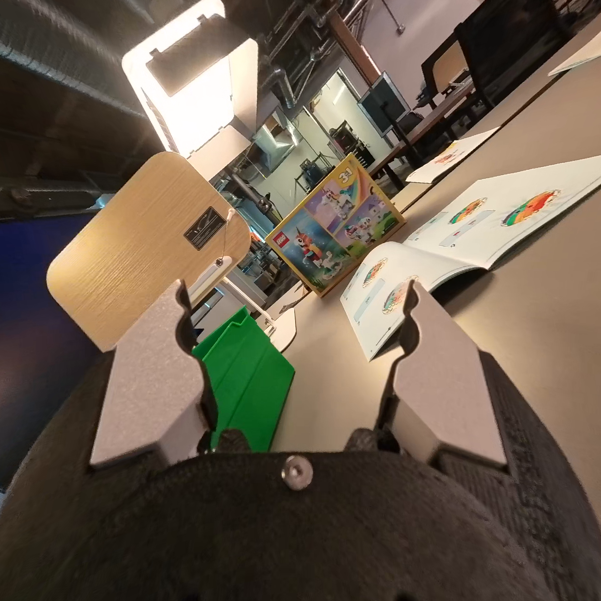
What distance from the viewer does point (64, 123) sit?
2.573 metres

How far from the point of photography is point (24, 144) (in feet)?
7.867

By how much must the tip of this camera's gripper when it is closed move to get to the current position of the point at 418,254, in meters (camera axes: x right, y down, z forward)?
(0.124, -0.033, 0.113)

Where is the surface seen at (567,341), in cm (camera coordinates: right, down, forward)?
(13.1, 2.0, 12.4)

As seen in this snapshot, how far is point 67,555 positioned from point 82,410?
0.031m

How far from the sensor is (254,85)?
535mm

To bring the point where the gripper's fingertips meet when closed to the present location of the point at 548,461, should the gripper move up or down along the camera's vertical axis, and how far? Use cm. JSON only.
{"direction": "down", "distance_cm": 5.1}

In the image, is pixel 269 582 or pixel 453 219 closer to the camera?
pixel 269 582

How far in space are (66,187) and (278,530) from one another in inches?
154.60

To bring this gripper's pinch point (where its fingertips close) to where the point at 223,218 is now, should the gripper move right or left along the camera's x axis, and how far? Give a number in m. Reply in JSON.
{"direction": "left", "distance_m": 0.130}

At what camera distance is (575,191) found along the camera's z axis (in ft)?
0.630

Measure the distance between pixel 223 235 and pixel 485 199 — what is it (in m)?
0.366

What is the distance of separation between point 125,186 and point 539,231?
562mm

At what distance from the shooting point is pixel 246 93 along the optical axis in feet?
1.850

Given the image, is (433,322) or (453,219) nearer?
(433,322)

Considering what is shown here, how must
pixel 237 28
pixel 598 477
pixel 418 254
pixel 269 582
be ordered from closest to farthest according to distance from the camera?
1. pixel 269 582
2. pixel 598 477
3. pixel 418 254
4. pixel 237 28

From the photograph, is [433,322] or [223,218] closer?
[433,322]

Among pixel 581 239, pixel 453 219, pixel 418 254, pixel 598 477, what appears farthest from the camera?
pixel 453 219

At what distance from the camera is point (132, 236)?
1.439 feet

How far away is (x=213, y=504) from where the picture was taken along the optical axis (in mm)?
46

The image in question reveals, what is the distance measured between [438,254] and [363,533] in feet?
0.883

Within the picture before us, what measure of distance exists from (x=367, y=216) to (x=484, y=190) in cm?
15.7

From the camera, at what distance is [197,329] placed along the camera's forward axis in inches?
155.30

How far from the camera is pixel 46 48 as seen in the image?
1.659 m

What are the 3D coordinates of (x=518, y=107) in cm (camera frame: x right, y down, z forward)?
(37.3, -32.9, 43.1)

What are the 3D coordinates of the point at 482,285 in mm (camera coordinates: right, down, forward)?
(139, -12, 193)

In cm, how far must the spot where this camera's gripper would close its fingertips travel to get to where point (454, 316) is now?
12.4
